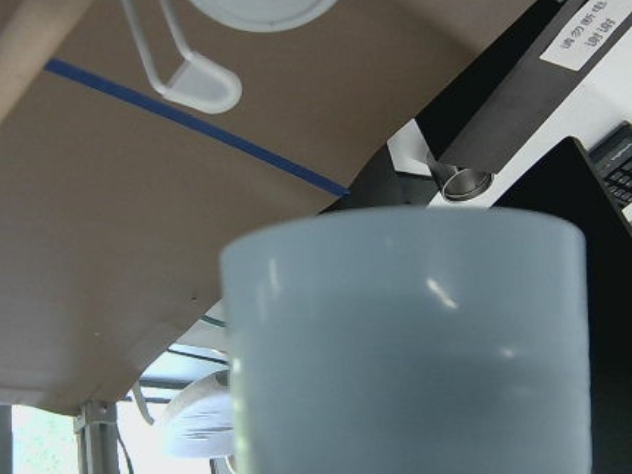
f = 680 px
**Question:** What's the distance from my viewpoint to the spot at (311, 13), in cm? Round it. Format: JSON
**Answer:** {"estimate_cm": 22}

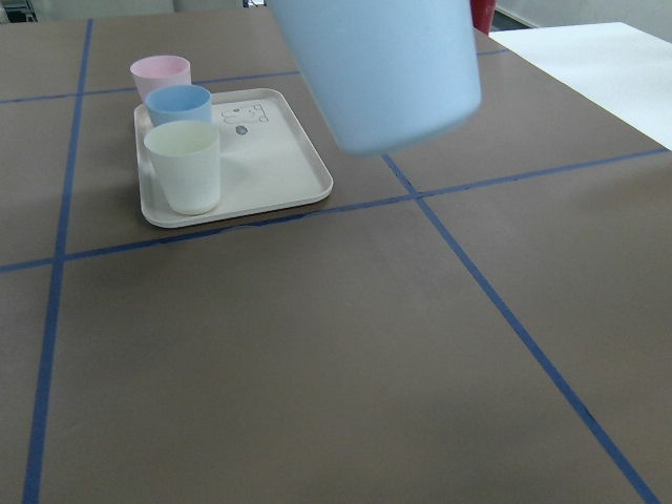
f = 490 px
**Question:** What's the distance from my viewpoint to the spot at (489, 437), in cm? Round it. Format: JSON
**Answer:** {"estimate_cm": 36}

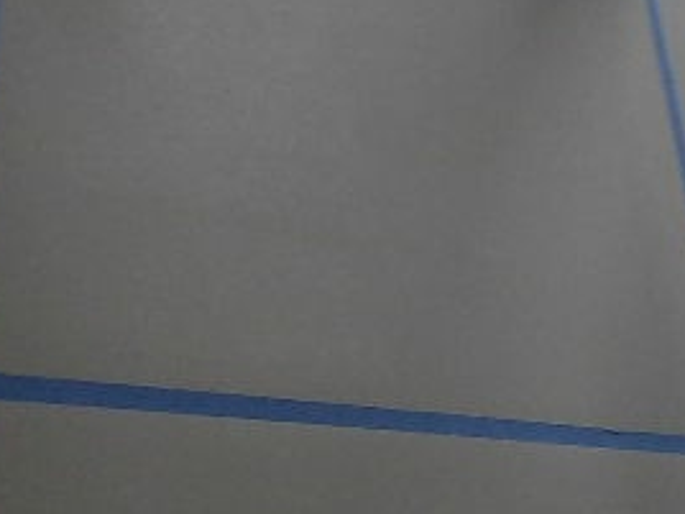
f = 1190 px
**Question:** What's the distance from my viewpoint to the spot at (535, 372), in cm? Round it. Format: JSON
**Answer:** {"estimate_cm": 56}

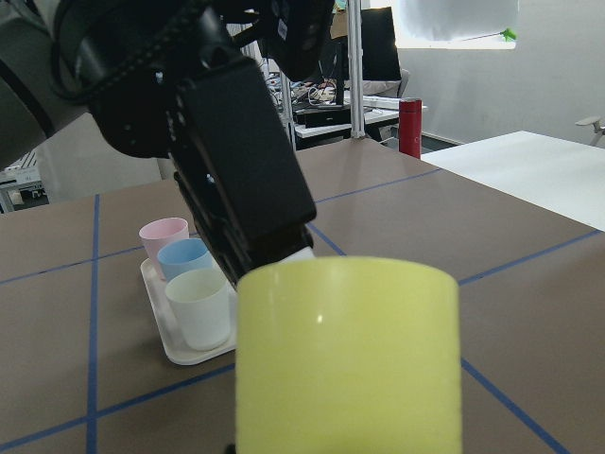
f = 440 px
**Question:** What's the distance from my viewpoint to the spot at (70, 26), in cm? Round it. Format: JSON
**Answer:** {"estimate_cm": 21}

